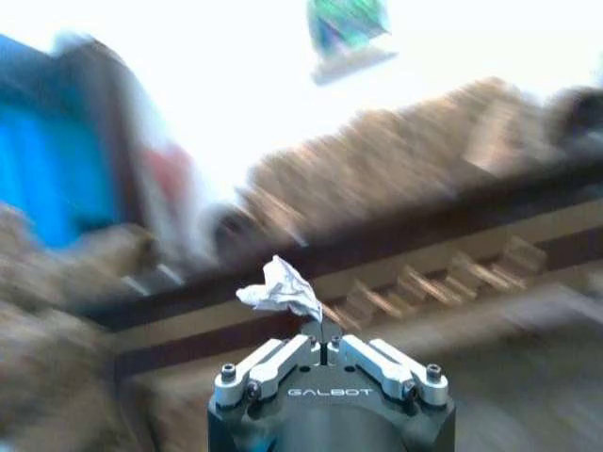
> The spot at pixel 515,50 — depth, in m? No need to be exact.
Maybe 1.91m.
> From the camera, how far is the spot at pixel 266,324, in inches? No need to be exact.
Roughly 27in from the viewpoint.
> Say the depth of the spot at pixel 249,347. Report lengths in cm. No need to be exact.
I'd say 69cm.
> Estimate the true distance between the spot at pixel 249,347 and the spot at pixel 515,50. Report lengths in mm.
Straight line: 2170mm.
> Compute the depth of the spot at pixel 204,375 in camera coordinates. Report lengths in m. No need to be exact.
Estimated at 0.69m.
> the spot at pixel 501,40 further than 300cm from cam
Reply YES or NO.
NO
